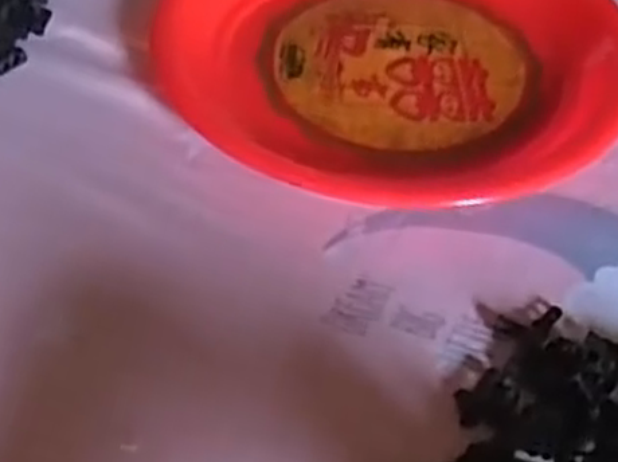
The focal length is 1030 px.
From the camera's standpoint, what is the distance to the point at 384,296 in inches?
18.32

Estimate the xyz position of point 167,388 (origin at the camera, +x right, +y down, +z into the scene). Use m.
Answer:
(-0.058, 0.065, 0.422)

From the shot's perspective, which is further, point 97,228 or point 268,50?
point 268,50

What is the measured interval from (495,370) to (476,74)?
205 mm

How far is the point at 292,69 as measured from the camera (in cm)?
57.3

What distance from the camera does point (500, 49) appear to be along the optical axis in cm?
59.1

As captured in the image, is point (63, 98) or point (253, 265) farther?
point (63, 98)

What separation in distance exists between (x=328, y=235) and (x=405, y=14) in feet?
0.610

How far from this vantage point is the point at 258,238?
487 mm

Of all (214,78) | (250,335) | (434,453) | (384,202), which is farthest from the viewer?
(214,78)

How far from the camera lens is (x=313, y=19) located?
60.4 centimetres

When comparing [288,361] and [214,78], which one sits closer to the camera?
[288,361]

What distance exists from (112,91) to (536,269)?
9.58 inches

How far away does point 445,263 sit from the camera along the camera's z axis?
1.568 feet

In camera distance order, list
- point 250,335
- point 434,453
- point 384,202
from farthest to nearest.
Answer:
1. point 384,202
2. point 250,335
3. point 434,453

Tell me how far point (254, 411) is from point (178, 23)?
25.7 centimetres

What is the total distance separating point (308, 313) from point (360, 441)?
0.232 ft

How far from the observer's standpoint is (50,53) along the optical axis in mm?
583

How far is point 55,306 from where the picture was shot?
0.445 meters

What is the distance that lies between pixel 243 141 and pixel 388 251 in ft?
0.342

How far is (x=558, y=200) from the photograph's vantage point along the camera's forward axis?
504 millimetres

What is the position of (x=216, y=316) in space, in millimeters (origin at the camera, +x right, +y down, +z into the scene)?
(-40, 37, 451)

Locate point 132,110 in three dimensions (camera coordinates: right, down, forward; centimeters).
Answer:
(-9.1, -6.2, 54.4)
